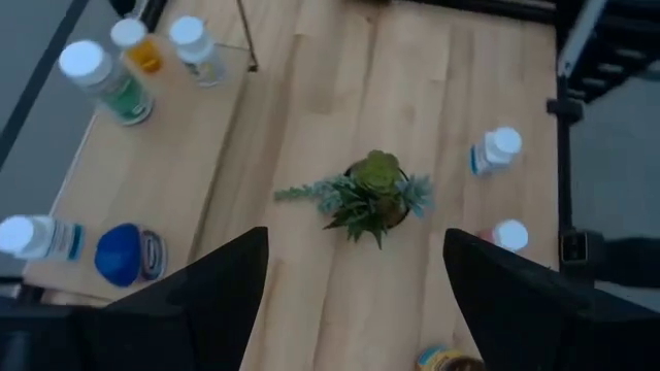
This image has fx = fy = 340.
**Question:** To point the jaws dead-on at the green-labelled bottle @ column 106, row 79, how much should they move horizontally and vertically in the gripper frame (centimeters)? Roughly is fine.
**Answer:** Go 29 centimetres left and 4 centimetres up.

**Question:** How far forward, along the gripper's axis, is the green-labelled bottle @ column 106, row 79 from the tips of the jaws (centimeters)? Roughly is fine.
**Answer:** I'd say 33 centimetres.

